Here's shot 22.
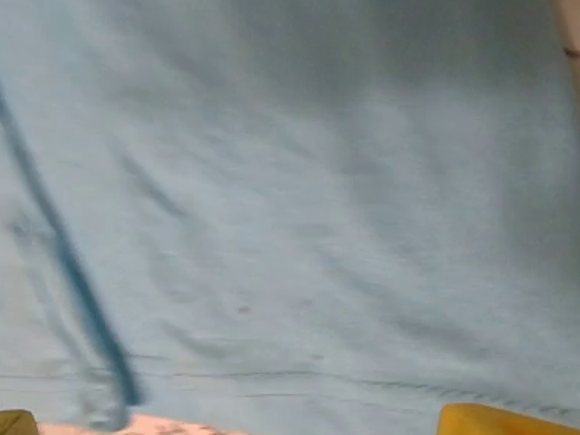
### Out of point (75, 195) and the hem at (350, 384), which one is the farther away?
point (75, 195)

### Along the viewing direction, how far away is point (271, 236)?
15.2cm

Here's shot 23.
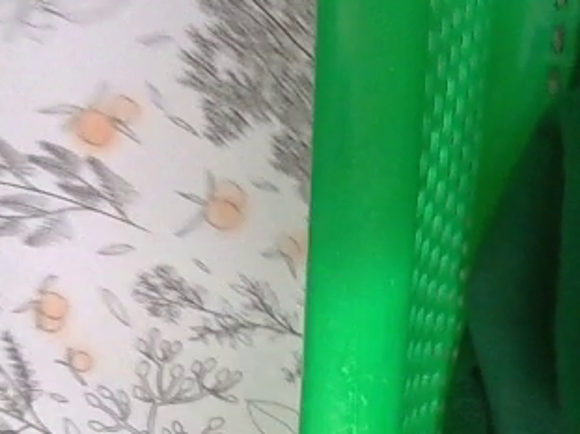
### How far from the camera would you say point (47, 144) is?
23.4cm

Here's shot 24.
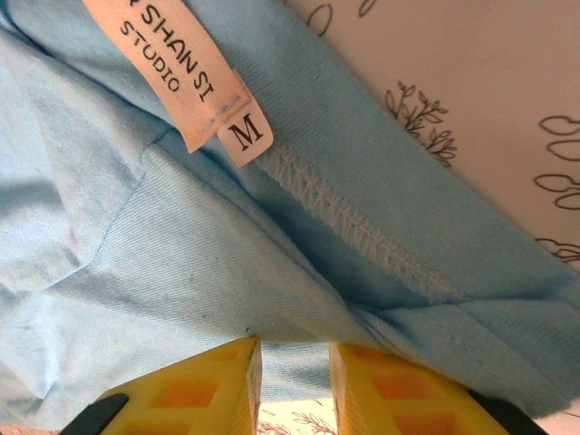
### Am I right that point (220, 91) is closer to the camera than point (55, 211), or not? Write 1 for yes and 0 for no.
1

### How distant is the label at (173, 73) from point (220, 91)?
1.1cm

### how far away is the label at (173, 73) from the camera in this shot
7.3cm

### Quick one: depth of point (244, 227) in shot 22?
15.4cm

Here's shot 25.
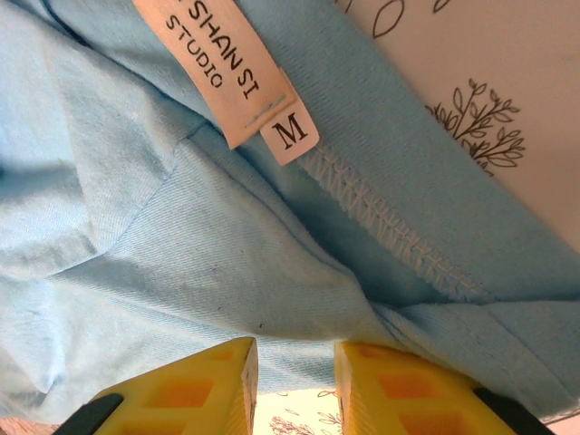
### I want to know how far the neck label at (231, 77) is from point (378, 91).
3.1cm

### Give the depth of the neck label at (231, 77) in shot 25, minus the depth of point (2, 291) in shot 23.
-17.1cm

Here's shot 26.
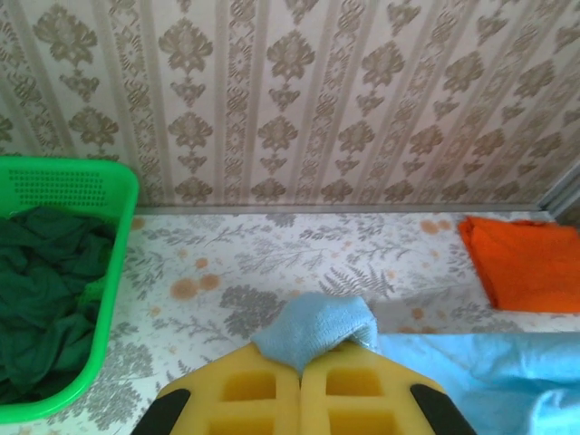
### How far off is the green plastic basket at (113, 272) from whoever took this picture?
45.1cm

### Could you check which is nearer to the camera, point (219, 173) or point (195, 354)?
point (195, 354)

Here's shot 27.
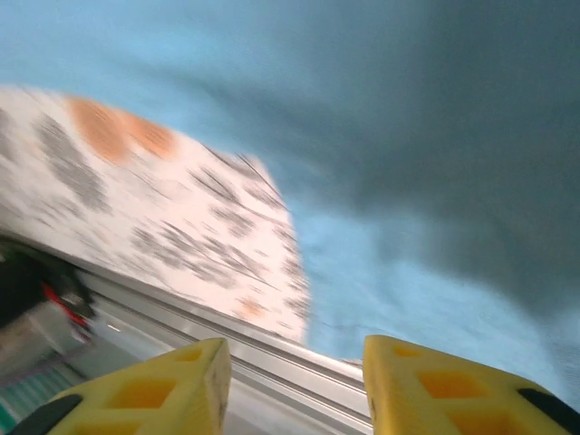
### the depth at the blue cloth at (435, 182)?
9.4cm

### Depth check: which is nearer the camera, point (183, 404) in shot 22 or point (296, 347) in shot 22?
point (296, 347) in shot 22

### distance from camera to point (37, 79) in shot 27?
17.7cm

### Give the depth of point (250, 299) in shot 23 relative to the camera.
22.7cm

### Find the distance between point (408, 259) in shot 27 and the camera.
11.3cm

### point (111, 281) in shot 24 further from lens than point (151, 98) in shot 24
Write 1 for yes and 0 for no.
1

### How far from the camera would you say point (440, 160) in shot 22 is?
12.0cm

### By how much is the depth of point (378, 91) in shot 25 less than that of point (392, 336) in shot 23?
6.1cm

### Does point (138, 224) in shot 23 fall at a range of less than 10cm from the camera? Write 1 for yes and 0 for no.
0

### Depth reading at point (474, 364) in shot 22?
13.7cm

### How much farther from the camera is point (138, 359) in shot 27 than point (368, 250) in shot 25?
28.3cm

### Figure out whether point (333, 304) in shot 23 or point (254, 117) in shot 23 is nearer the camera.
point (333, 304) in shot 23

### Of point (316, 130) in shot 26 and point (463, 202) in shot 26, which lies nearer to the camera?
point (316, 130) in shot 26

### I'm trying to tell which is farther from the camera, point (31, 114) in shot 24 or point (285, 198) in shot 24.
point (31, 114) in shot 24

